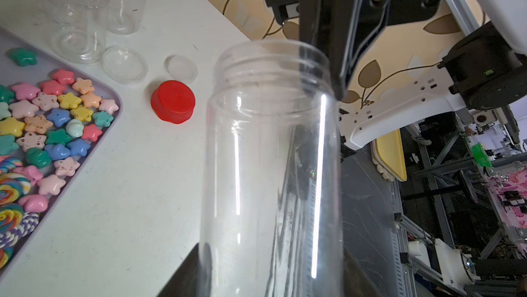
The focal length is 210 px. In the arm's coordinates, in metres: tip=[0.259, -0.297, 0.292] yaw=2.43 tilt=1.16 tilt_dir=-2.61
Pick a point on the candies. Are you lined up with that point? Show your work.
Candies: at (35, 133)
Spot straight below the gripper: (147, 275)
Gap right in the image ≈ -0.167 m
Gap up in the image ≈ 0.134 m
Image right, in the arm's axes = (cos(yaw), sin(yaw)) = (cos(2.43), sin(2.43)) = (-0.757, 0.653)
Image up, in the arm's axes = (-sin(yaw), cos(yaw)) = (-0.653, -0.757)
Move = gap right × image right + gap up × image up = -0.167 × (-0.757, 0.653) + 0.134 × (-0.653, -0.757) = (0.039, -0.210) m
New position = tip + move = (0.259, -0.297) + (0.039, -0.210) = (0.298, -0.507) m
Length of the move = √(0.039² + (-0.210)²) = 0.214 m
Lined up (within 0.02 m)? 0.214 ≥ 0.02, so no
